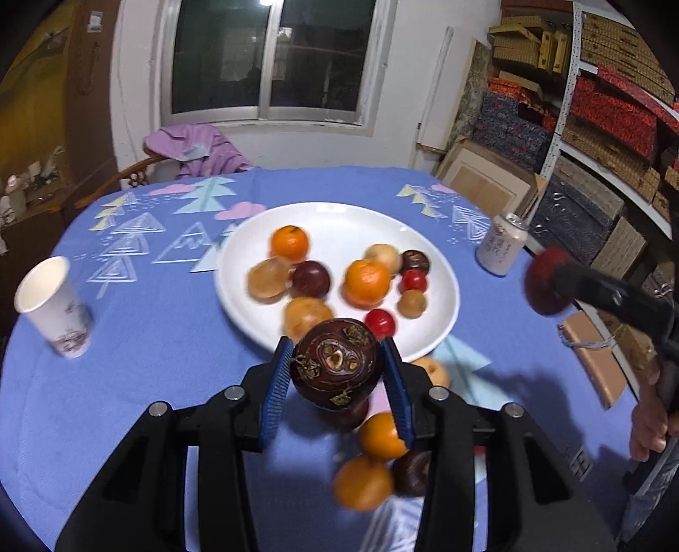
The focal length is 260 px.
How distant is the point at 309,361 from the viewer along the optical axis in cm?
10.3

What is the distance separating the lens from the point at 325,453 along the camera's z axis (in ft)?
0.524

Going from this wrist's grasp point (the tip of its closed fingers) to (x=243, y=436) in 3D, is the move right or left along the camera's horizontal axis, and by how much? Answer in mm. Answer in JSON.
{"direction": "left", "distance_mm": 26}

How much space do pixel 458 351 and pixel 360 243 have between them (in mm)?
184

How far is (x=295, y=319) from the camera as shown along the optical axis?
0.193 metres

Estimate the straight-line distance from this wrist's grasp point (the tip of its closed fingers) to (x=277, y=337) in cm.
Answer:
9.7

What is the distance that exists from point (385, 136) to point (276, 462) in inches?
60.04

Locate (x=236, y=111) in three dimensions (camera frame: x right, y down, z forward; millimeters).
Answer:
(-519, -885, 1089)

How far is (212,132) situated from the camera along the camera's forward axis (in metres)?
0.810

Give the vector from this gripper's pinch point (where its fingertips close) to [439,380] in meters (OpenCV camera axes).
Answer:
(0.080, 0.042, 0.049)

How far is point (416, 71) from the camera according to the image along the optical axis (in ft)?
3.427

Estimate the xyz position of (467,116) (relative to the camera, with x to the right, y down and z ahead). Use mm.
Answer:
(821, -1022, 1247)

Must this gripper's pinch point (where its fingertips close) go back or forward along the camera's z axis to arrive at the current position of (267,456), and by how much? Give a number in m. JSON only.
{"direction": "forward", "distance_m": 0.020}

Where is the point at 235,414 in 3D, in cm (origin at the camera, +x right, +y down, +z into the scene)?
(-3.1, 4.2, 6.9)

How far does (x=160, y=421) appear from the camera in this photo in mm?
57

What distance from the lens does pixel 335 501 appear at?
0.434 ft

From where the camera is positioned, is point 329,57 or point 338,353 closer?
point 338,353

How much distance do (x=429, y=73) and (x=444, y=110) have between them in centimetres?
24.9

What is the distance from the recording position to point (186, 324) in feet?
0.726

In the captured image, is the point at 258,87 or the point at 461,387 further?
the point at 258,87

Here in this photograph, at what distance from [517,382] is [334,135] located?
1361 mm

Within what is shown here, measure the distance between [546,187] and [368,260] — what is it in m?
1.239

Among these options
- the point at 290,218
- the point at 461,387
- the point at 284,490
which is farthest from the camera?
the point at 290,218

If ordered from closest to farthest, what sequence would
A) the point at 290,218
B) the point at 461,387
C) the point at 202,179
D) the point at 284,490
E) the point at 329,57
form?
the point at 284,490 < the point at 461,387 < the point at 290,218 < the point at 202,179 < the point at 329,57

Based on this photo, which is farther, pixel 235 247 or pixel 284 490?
pixel 235 247

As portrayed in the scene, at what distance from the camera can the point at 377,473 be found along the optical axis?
13.0 cm

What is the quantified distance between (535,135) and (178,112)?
187.1cm
